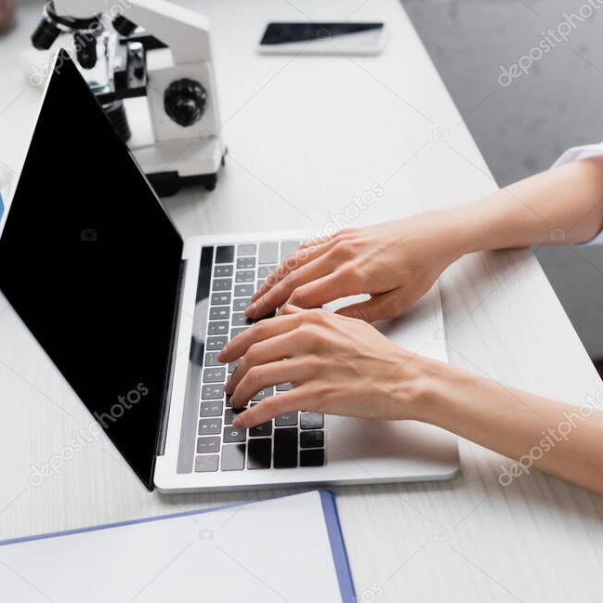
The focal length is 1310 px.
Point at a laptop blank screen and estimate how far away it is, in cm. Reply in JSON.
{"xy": [95, 268], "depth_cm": 91.2}
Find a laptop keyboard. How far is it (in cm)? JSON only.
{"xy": [216, 404], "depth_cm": 92.7}
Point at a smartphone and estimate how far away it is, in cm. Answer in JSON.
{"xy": [323, 38], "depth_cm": 135.9}
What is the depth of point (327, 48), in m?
1.34
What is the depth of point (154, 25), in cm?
111.2
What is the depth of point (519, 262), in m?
1.04
